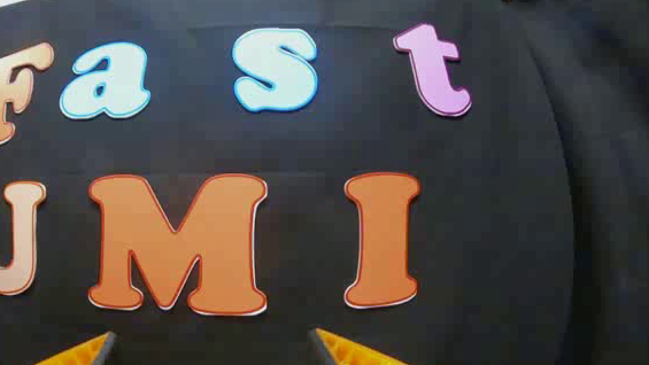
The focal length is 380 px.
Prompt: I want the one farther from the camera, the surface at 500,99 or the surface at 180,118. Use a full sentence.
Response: Between the surface at 500,99 and the surface at 180,118, the one lying at greater depth is the surface at 500,99.

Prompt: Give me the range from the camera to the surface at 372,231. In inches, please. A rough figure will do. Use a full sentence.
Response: The surface at 372,231 lies at roughly 27 inches from the camera.

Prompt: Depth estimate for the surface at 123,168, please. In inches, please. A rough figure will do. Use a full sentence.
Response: Looking through the camera, the surface at 123,168 is about 27 inches away.

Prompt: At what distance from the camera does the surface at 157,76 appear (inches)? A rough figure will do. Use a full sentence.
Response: From the viewpoint of this photo, the surface at 157,76 is 29 inches away.

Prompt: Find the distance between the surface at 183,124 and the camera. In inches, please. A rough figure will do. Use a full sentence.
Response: Judging by eye, the surface at 183,124 is 28 inches from the camera.

